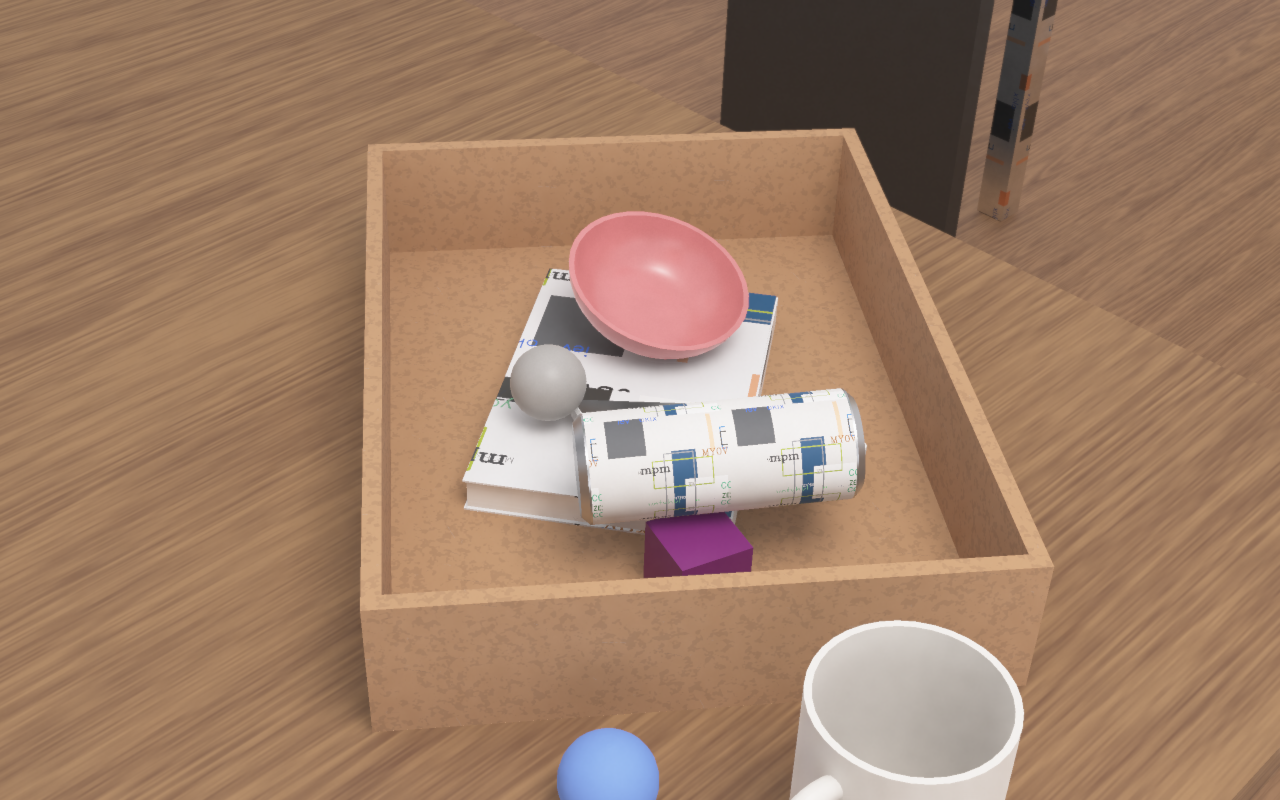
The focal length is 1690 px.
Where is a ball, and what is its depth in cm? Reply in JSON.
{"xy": [548, 382], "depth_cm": 85.8}
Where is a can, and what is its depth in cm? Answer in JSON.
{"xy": [718, 456], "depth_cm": 77.7}
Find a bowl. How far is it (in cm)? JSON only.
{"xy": [657, 285], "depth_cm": 97.5}
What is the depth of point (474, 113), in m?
1.212
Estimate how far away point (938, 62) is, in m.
2.143
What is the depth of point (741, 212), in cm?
107.0
